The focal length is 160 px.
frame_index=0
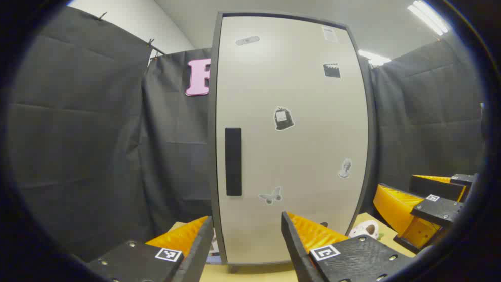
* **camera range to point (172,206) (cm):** 93.2
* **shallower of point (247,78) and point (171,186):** point (247,78)
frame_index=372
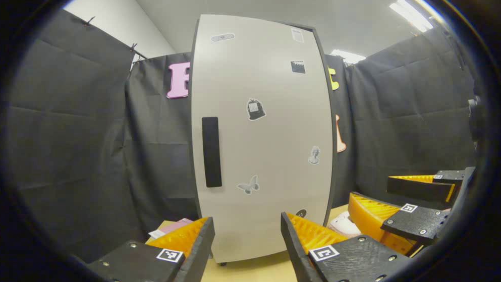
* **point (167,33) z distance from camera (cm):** 192.5
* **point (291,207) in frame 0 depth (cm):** 34.7
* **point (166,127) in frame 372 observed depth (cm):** 94.5
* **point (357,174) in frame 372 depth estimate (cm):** 91.9
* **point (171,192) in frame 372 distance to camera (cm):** 89.8
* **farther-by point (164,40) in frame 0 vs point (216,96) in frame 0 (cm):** 124.9
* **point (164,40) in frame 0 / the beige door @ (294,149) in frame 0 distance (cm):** 238.6
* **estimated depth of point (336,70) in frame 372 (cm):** 107.1
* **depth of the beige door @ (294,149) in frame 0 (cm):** 33.5
